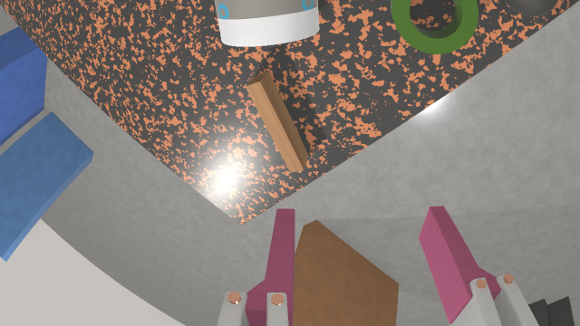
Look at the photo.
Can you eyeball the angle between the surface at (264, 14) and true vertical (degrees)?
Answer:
73
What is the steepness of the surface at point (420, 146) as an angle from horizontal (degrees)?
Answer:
0
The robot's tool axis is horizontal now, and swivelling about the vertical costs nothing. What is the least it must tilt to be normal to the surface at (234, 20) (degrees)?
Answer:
73
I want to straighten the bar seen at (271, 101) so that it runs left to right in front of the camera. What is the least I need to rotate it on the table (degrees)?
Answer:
66
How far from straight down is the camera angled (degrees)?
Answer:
43
